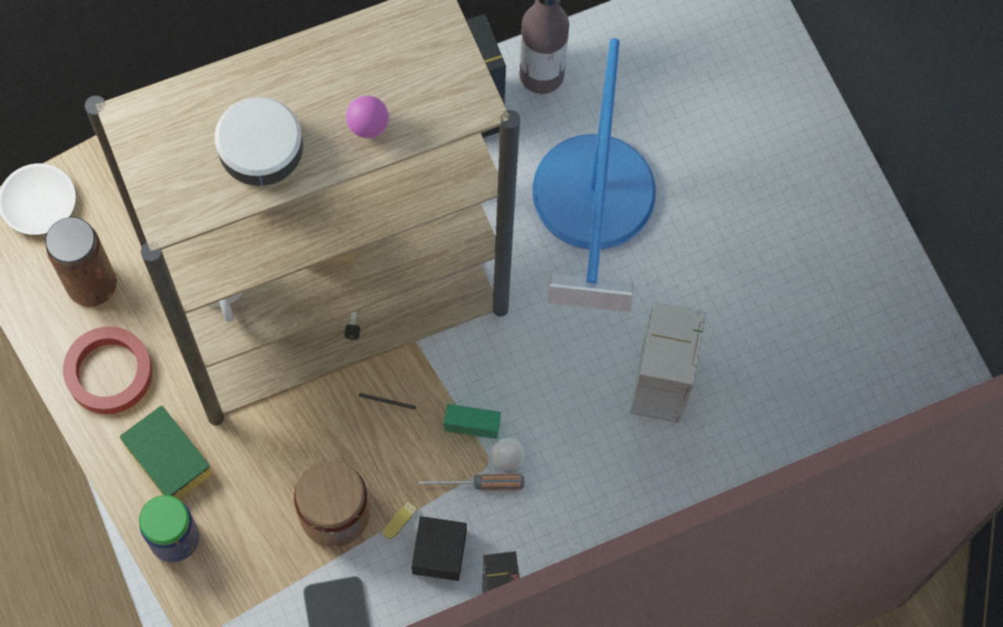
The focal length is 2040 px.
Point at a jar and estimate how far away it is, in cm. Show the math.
Location: (81, 261)
Edge pixels: (57, 273), (104, 249)
Span in pixels = √((104 − 57)² + (273 − 249)²) = 53 px
True span ≈ 6.3 cm
Distance from the camera = focal length × true span / span in pixels = 2040 × 6.3 / 53 = 242.5 cm
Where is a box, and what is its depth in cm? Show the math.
Location: (439, 548)
Edge pixels: (434, 577), (443, 519)
Span in pixels = √((443 − 434)² + (577 − 519)²) = 59 px
True span ≈ 6.9 cm
Distance from the camera = focal length × true span / span in pixels = 2040 × 6.9 / 59 = 238.6 cm
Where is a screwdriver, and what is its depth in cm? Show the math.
Location: (490, 482)
Edge pixels: (423, 482), (523, 482)
Span in pixels = 523 − 423 = 100 px
True span ≈ 12.3 cm
Distance from the camera = focal length × true span / span in pixels = 2040 × 12.3 / 100 = 250.9 cm
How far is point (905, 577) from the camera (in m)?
3.029
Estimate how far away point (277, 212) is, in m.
2.215
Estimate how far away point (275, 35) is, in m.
3.041
